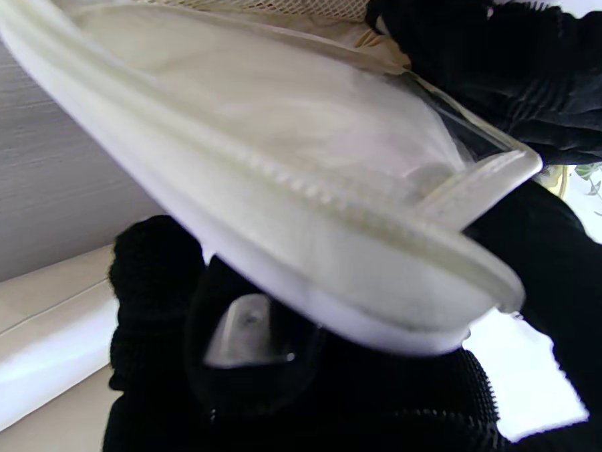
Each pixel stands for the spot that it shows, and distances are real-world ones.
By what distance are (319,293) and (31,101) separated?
0.735 feet

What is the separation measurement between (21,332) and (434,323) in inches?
14.77

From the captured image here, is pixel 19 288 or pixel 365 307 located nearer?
pixel 365 307

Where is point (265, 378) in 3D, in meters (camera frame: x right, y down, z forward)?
(-0.006, 0.026, 0.062)

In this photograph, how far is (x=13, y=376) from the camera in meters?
0.314

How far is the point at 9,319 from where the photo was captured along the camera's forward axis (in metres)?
0.327

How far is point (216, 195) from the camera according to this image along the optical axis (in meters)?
0.070

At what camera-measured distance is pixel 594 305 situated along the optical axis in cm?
5.8

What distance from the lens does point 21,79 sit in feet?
0.645

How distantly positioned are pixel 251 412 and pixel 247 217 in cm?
3.4

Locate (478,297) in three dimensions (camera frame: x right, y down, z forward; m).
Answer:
(0.034, 0.014, 0.069)

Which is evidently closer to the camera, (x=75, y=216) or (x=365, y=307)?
(x=365, y=307)

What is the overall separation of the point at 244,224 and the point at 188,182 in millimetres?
13

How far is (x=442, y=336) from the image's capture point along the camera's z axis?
2.69 inches

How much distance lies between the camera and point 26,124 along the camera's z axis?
0.219 meters

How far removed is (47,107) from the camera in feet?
0.715

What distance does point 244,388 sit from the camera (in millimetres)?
62

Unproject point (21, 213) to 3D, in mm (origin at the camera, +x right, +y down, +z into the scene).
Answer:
(-203, -9, 278)

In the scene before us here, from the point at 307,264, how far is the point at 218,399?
1.06 inches

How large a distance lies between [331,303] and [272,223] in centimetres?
1.8
